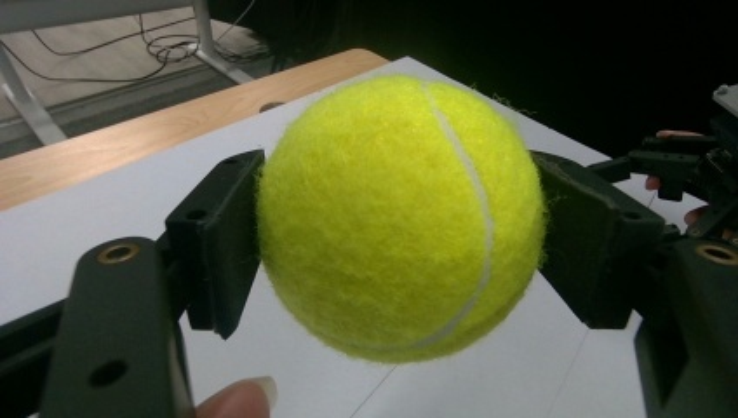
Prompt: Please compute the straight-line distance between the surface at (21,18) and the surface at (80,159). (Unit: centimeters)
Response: Approximately 143.3 cm

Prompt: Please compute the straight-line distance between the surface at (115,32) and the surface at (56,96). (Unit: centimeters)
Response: Approximately 70.4 cm

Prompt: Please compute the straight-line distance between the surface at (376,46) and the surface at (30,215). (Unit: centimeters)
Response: Approximately 139.9 cm

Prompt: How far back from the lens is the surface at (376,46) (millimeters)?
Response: Approximately 1499 mm

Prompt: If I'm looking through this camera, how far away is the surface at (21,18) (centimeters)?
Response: Approximately 130.4 cm

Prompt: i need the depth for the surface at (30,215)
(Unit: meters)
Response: Approximately 0.299 m

